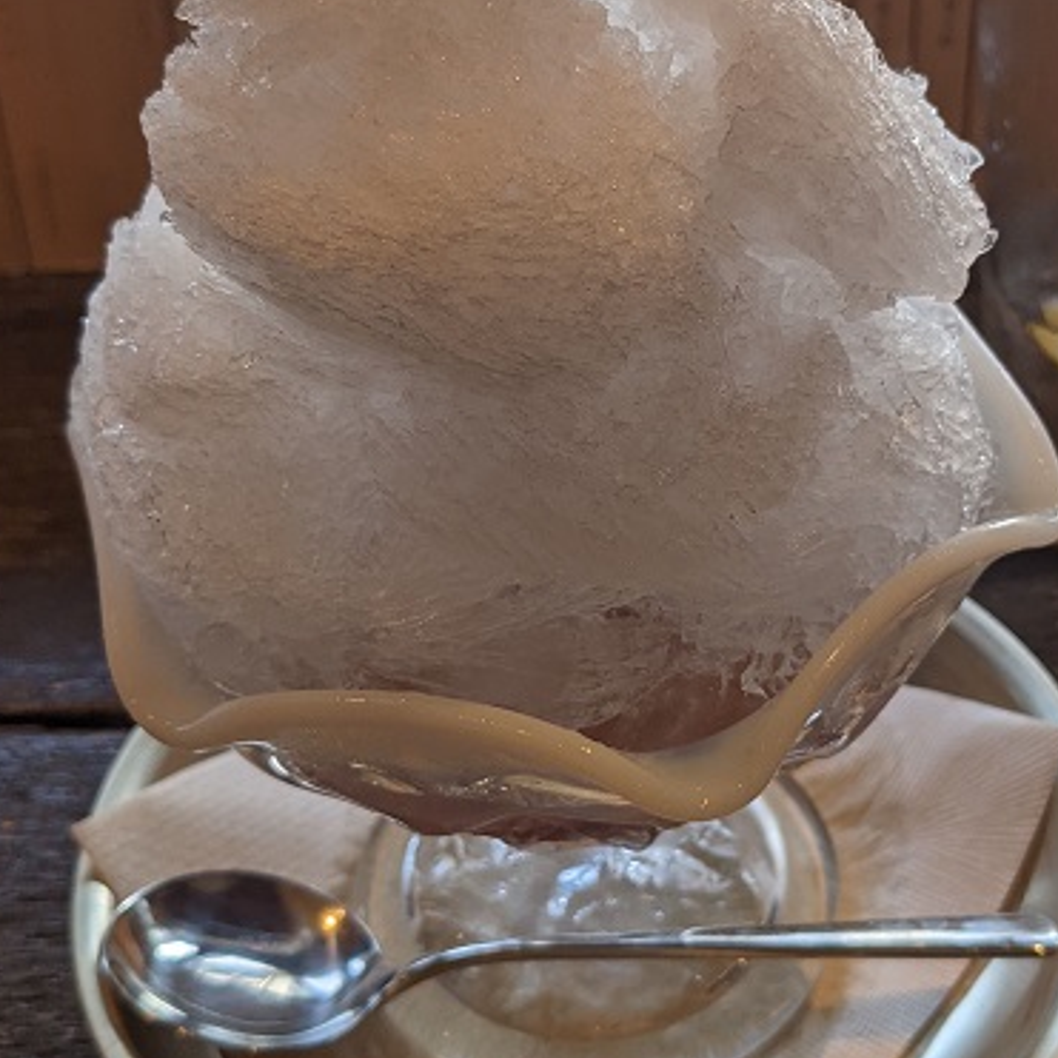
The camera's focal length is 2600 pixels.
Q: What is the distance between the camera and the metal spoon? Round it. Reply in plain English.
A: Roughly 40 centimetres.
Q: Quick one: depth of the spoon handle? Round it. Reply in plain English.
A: Approximately 40 centimetres.
